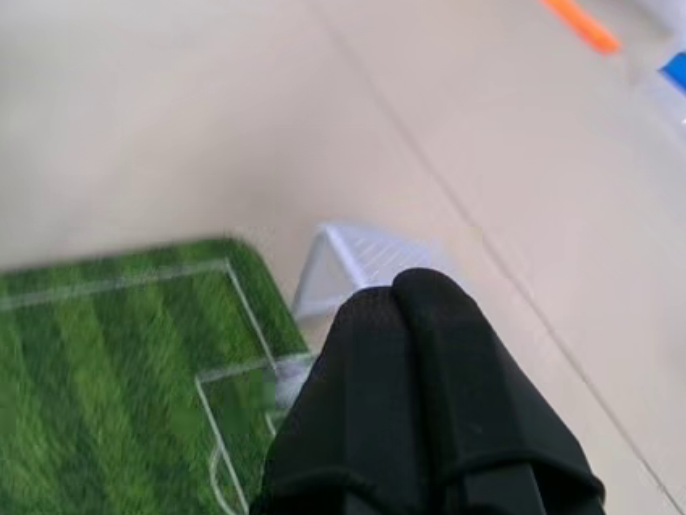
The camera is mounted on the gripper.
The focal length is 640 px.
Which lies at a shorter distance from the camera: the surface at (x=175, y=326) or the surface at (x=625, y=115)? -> surface at (x=175, y=326)
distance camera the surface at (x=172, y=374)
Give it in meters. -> 0.235
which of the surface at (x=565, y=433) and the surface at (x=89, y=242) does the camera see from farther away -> surface at (x=89, y=242)
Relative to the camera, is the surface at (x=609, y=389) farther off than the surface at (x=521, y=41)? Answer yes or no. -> No.
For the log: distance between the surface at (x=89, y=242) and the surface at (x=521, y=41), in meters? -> 0.398
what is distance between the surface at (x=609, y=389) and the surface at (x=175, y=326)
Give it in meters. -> 0.203
